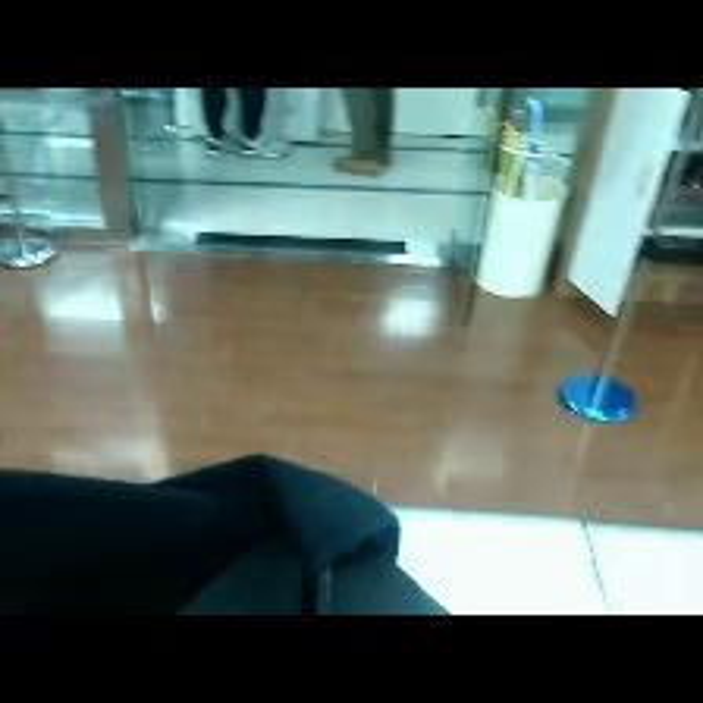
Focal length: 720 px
How far back from the lens is the surface at column 616, row 566? ~897 mm
Quick one: depth of the surface at column 484, row 591? ~855 mm
Give me the depth of the surface at column 610, row 591. ~866 mm
What's the camera depth reading for the surface at column 440, row 591? ~853 mm
Next, the distance between the surface at column 440, row 591 and the surface at column 585, row 582. ~179 mm
please estimate depth for the surface at column 585, row 582 ~872 mm
